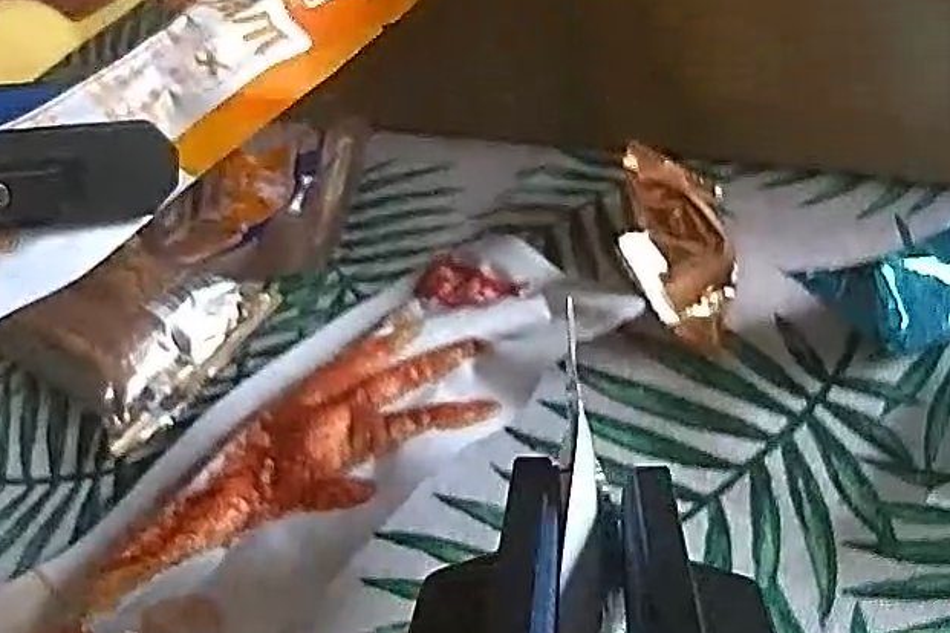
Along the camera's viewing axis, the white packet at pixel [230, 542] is 18cm out.
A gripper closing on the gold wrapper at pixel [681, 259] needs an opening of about 3cm.
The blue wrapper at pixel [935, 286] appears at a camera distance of 21cm.
